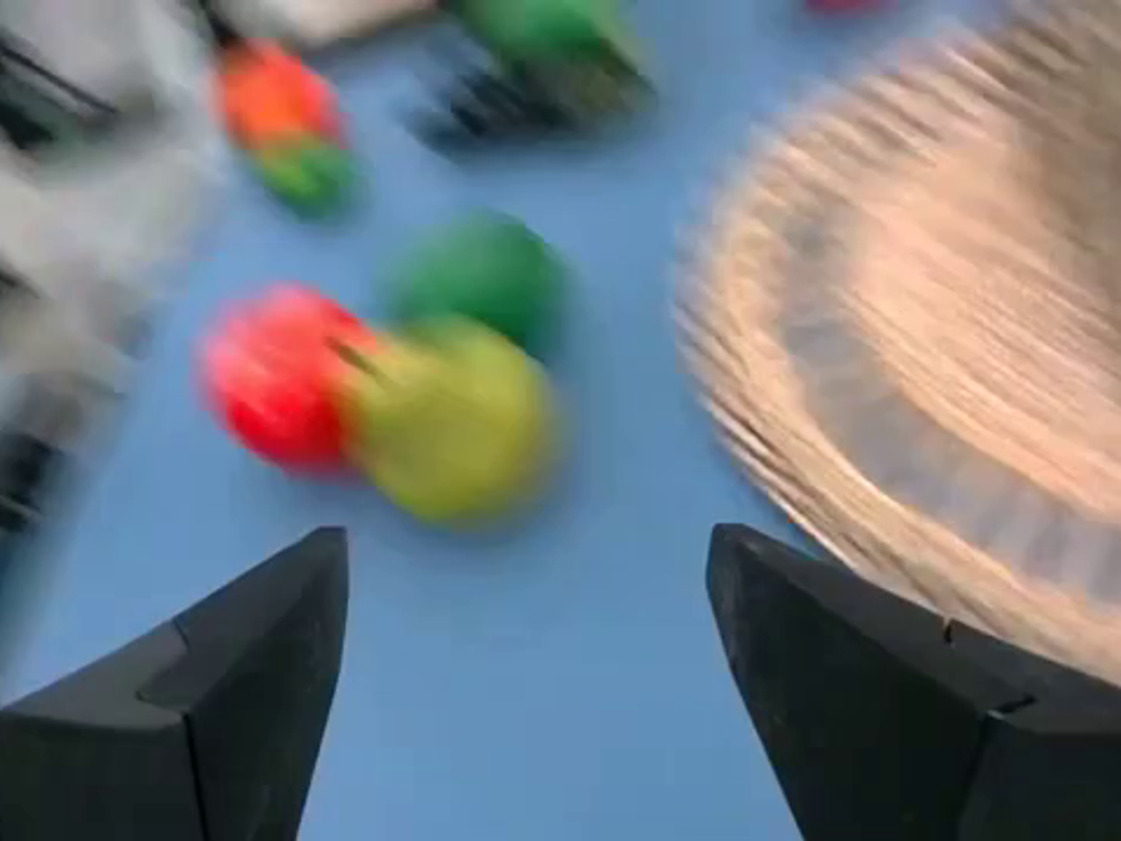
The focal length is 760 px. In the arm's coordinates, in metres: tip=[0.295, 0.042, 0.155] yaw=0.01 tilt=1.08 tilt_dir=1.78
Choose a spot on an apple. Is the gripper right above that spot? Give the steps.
Apple: at (447, 395)
Going straight down, the gripper lands at: (673, 795)
Gap right in the image ≈ -0.049 m
Gap up in the image ≈ 0.117 m
Image right, in the arm's axes = (cos(yaw), sin(yaw)) = (cos(0.01), sin(0.01)) = (1.000, 0.010)
Image up, in the arm's axes = (-sin(yaw), cos(yaw)) = (-0.010, 1.000)
Move = gap right × image right + gap up × image up = -0.049 × (1.000, 0.010) + 0.117 × (-0.010, 1.000) = (-0.050, 0.117) m
Target = tip + move = (0.295, 0.042) + (-0.050, 0.117) = (0.245, 0.159) m
Length of the move = √((-0.050)² + 0.117²) = 0.127 m
Lined up (within 0.02 m)? 0.127 ≥ 0.02, so no
